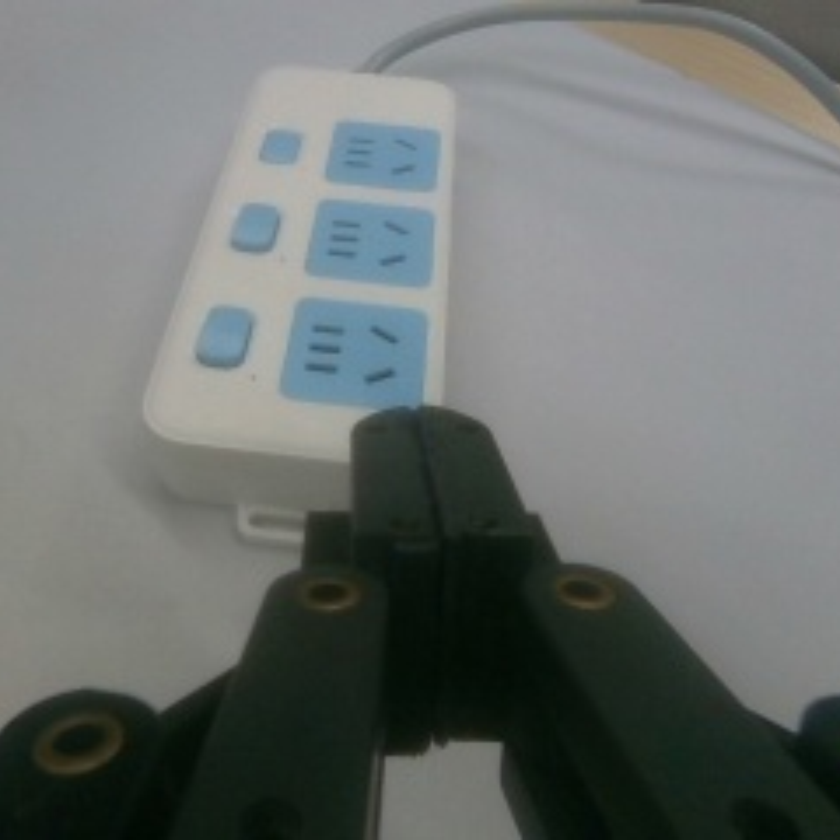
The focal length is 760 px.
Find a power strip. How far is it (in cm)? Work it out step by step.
Position in the image: (302, 344)
Opposite edges: (195, 259), (442, 346)
Span in the image = sqrt((442 - 195)^2 + (346 - 259)^2) = 262 px
True span ≈ 7.2 cm
Distance = focal length * true span / span in the image = 760 * 7.2 / 262 = 20.9 cm
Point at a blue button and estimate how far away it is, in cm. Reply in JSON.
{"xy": [225, 334], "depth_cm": 19.0}
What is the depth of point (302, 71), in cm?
27.0
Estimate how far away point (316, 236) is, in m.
0.21
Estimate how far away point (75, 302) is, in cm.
23.7
